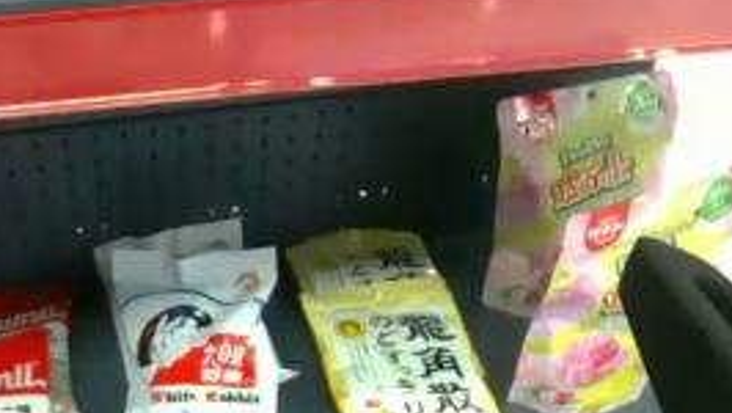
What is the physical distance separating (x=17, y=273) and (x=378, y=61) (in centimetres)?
55.8

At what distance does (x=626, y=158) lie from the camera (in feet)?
2.694

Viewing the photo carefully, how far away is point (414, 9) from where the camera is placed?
15.89 inches

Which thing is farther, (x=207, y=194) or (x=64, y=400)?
(x=207, y=194)

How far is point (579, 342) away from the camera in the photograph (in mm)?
754

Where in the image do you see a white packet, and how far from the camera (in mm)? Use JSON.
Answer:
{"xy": [202, 359], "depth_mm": 717}

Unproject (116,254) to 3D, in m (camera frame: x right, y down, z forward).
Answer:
(-0.219, 0.041, 0.770)

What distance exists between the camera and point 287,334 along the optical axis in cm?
81.2

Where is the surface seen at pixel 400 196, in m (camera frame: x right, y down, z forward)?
(0.030, -0.008, 0.933)

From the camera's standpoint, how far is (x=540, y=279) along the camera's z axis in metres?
0.866

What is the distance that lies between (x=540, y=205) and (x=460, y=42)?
1.428 feet

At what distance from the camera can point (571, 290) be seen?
0.706 meters

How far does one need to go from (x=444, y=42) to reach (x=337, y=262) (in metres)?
0.489

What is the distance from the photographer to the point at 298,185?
0.885 meters

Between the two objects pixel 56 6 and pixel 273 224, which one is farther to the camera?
pixel 273 224

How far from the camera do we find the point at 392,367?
78.9 cm

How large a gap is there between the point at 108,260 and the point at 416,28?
0.478 meters

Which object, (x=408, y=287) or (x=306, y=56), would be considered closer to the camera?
(x=306, y=56)
